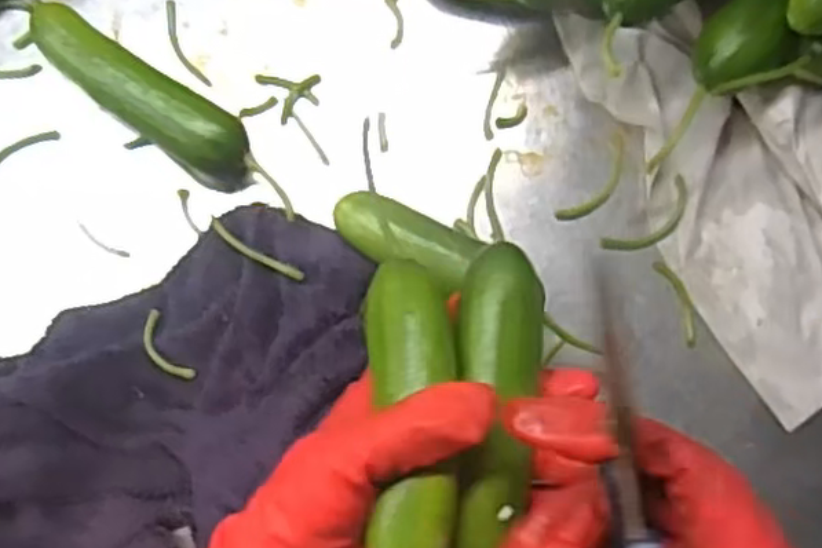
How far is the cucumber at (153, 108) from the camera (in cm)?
45.2
